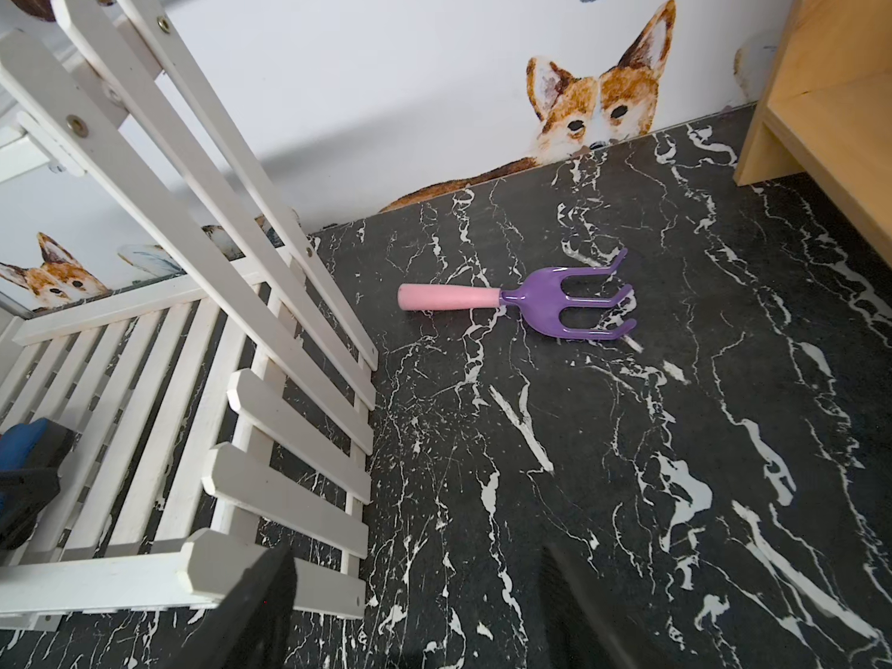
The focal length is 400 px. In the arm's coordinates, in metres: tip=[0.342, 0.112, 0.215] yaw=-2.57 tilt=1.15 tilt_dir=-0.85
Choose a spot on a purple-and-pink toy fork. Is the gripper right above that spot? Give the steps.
Purple-and-pink toy fork: pixel (540, 298)
Spot straight below the gripper: (522, 634)
Offset right in the picture ≈ 0.054 m
Offset up in the picture ≈ 0.229 m
Picture right, in the arm's axes = (cos(yaw), sin(yaw)) = (cos(-2.57), sin(-2.57)) = (-0.841, -0.541)
Picture up, in the arm's axes = (-sin(yaw), cos(yaw)) = (0.541, -0.841)
Move = offset right · picture right + offset up · picture up = 0.054 · (-0.841, -0.541) + 0.229 · (0.541, -0.841) = (0.078, -0.222) m
New position = tip + move = (0.342, 0.112) + (0.078, -0.222) = (0.420, -0.110) m
Distance to move = √(0.078² + (-0.222)²) = 0.235 m
Lined up (within 0.02 m)? 0.235 ≥ 0.02, so no
